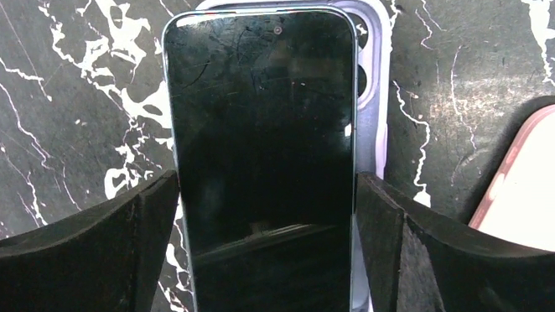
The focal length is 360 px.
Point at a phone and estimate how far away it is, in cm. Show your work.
Location: (261, 62)
Opposite edges: (178, 170), (354, 169)
Apparent size = sqrt((354 - 178)**2 + (170 - 169)**2) = 176 px
True size ~ 6.7 cm
Depth = focal length * true size / apparent size = 360 * 6.7 / 176 = 13.7 cm
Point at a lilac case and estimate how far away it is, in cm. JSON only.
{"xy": [360, 5], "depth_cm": 13.4}
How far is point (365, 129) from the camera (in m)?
0.15
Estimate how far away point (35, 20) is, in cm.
16.5
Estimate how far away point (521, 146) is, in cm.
13.5
